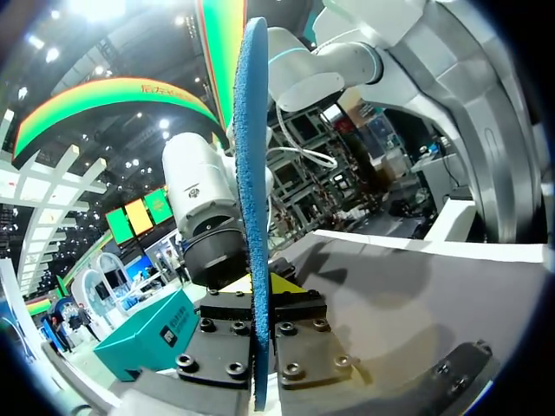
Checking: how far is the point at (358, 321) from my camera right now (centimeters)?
22.8
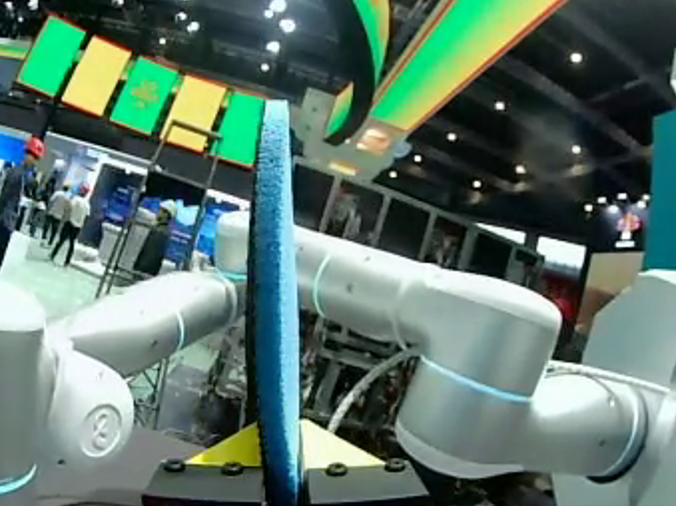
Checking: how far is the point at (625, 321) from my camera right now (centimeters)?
45.8
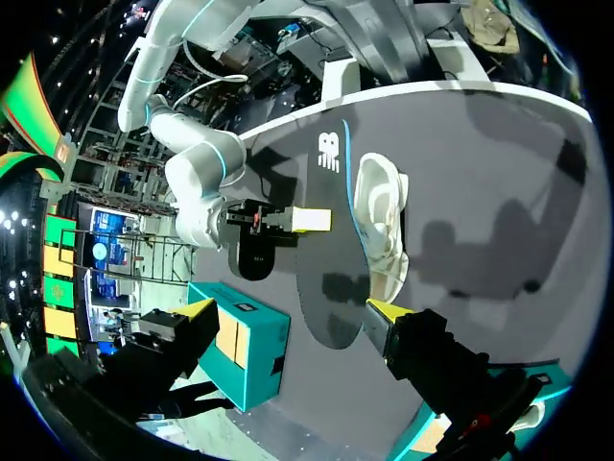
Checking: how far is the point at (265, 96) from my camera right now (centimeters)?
212.7
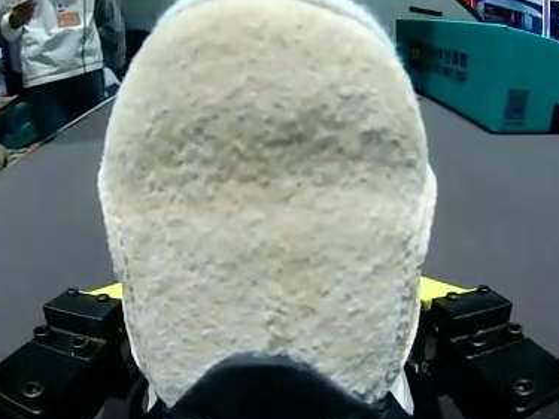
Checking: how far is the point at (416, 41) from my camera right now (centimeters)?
49.5
